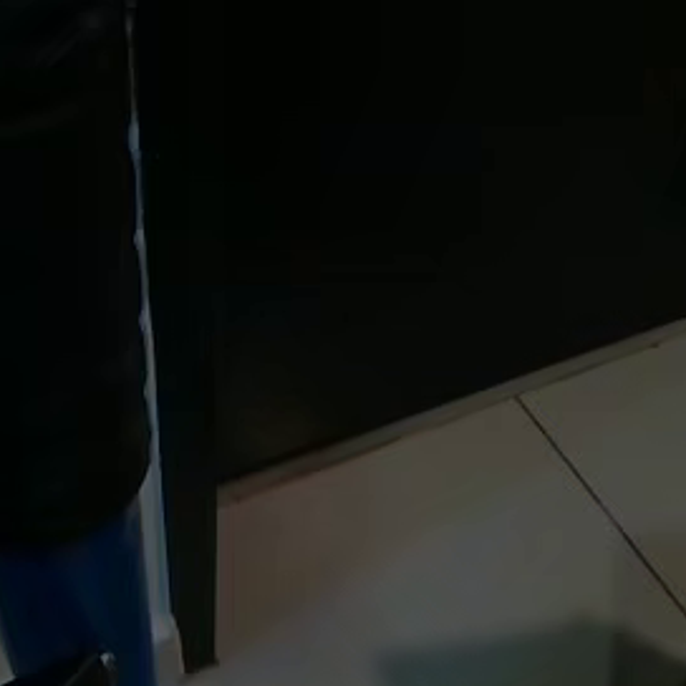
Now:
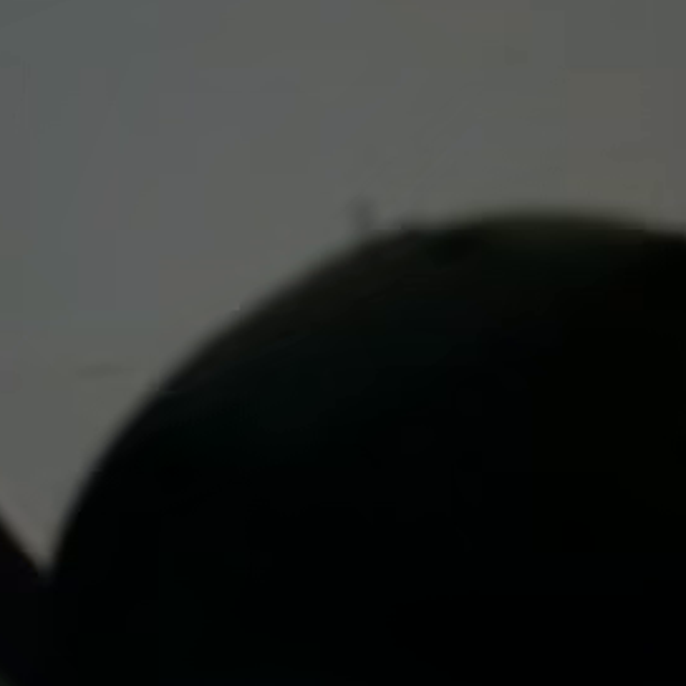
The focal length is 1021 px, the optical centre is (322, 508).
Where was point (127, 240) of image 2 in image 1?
out of view
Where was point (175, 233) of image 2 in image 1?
out of view
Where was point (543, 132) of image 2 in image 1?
out of view
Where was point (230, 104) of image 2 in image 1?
out of view
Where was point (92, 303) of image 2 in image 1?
out of view
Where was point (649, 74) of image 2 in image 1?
out of view
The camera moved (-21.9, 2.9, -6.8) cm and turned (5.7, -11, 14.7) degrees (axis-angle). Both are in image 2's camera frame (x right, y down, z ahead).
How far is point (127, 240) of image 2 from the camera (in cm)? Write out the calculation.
Match in image 1: out of view, so can't triangulate
Depth: about 29.9 cm
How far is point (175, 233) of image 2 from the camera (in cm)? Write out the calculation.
Match in image 1: out of view, so can't triangulate
Depth: about 30.6 cm
